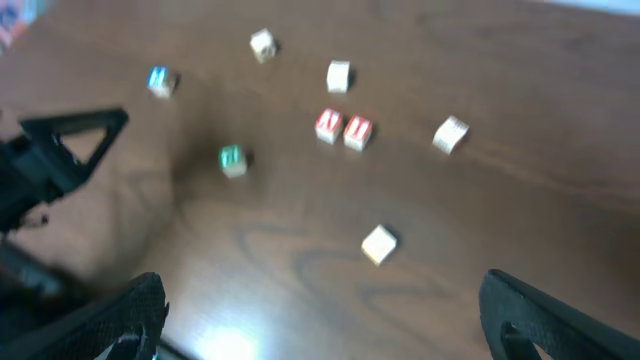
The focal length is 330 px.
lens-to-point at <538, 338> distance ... 7.1 centimetres
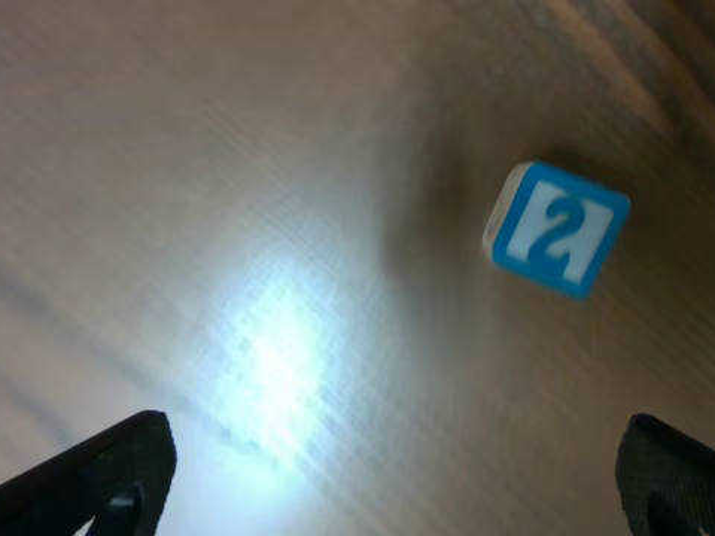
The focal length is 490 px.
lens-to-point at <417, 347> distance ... 17.1 centimetres
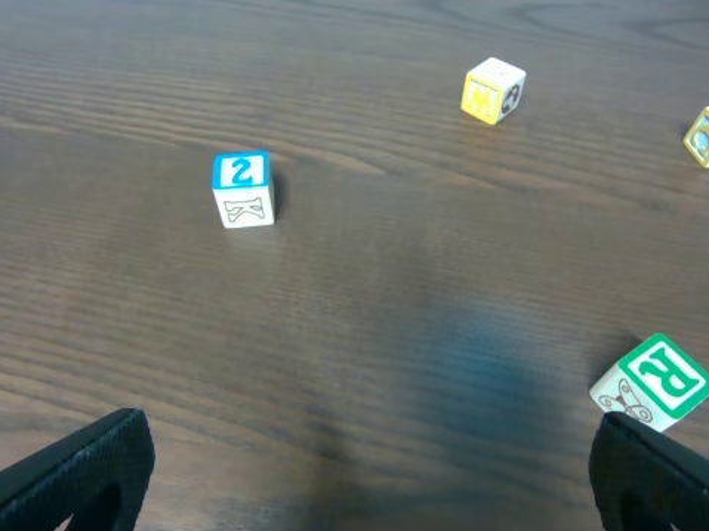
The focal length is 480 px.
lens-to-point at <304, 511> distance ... 18.8 centimetres
